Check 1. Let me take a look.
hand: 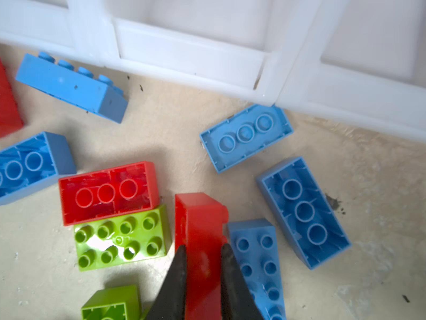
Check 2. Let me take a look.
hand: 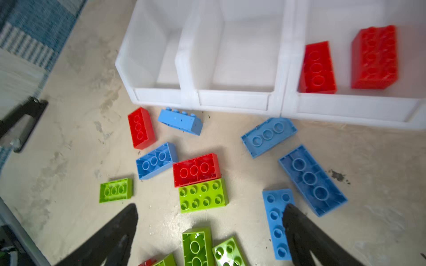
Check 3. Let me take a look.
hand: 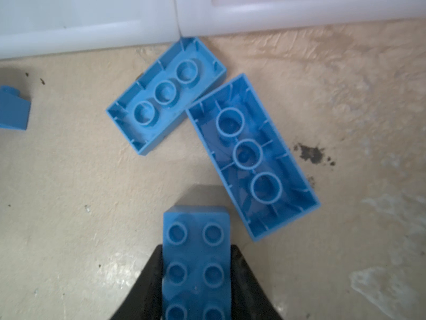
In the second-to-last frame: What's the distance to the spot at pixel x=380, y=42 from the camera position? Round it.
0.17 m
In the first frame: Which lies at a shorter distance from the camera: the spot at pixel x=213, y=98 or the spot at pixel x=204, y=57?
The spot at pixel x=204, y=57
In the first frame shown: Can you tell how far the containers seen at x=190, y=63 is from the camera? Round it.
0.11 m
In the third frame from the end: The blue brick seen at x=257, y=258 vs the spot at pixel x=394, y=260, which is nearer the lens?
The blue brick seen at x=257, y=258
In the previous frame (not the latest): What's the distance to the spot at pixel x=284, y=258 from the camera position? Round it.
0.15 m
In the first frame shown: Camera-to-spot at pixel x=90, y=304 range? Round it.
0.12 m
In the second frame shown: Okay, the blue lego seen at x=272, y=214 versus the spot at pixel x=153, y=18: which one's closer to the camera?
The blue lego seen at x=272, y=214
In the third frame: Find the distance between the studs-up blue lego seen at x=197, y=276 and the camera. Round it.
0.08 m
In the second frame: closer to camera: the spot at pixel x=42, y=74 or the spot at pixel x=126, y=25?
The spot at pixel x=126, y=25
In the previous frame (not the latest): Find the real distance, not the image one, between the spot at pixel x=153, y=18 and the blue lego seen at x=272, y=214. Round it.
0.34 m
